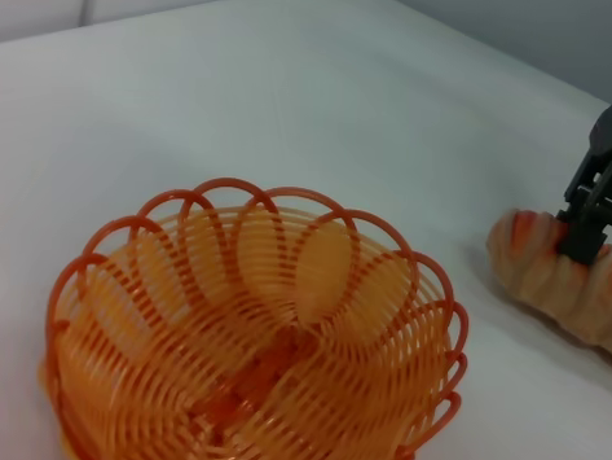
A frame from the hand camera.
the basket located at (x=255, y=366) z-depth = 306 mm
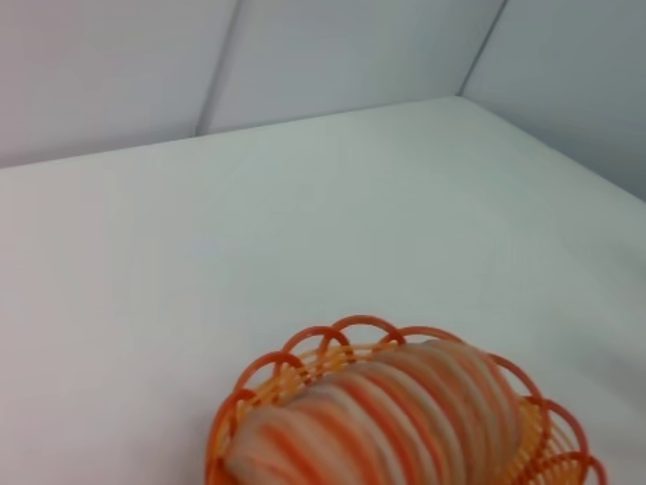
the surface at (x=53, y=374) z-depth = 326 mm
